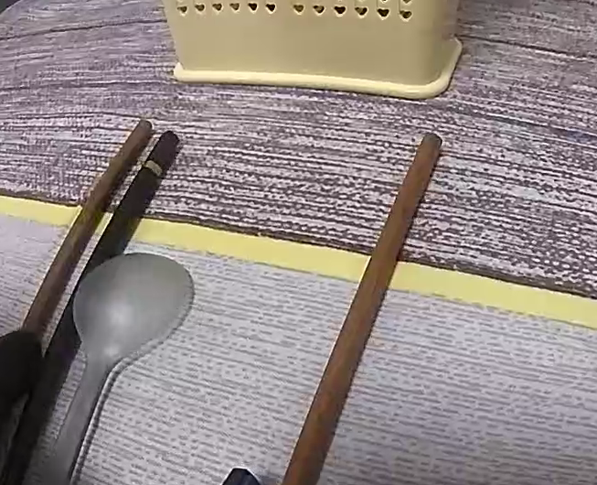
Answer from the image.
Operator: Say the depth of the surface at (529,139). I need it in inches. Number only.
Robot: 7.8
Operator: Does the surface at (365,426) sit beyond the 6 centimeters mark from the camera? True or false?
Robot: true
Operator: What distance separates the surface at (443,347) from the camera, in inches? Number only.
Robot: 5.5
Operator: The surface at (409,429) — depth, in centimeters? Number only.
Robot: 12.6
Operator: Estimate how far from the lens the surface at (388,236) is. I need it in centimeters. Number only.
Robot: 16.9
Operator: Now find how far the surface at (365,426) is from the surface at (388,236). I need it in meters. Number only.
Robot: 0.063
